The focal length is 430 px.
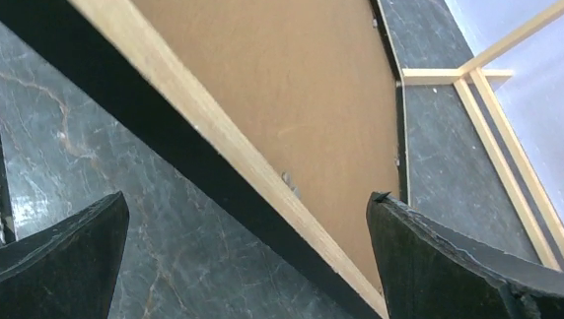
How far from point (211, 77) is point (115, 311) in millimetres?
236

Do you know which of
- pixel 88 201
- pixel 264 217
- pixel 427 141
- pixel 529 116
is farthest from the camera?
pixel 529 116

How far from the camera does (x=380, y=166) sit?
403 mm

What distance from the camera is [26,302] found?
78mm

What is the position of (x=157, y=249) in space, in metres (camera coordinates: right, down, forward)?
(-0.101, 0.073, 0.337)

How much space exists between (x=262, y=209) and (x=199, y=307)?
21.4 cm

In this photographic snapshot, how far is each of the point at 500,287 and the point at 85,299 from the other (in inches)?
3.71

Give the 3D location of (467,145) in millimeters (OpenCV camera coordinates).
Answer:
(260, -20, 618)

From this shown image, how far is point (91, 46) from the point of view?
0.296 ft

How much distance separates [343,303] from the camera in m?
0.274

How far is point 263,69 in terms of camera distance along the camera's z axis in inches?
7.22

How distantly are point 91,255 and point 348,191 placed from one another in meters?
0.198

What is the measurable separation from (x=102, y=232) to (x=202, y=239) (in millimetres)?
248

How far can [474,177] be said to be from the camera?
595mm

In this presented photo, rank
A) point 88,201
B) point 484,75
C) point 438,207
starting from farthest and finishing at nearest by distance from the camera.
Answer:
point 484,75 → point 438,207 → point 88,201

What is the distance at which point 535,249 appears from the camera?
0.595m

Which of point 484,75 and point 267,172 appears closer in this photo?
point 267,172

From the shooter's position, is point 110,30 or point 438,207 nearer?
point 110,30

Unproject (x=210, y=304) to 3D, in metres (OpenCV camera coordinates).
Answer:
(-0.058, 0.118, 0.342)

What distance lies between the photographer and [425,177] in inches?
21.35

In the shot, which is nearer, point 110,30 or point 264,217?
point 110,30

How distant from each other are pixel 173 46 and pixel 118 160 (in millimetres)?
250

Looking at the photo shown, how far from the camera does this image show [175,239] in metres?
0.348
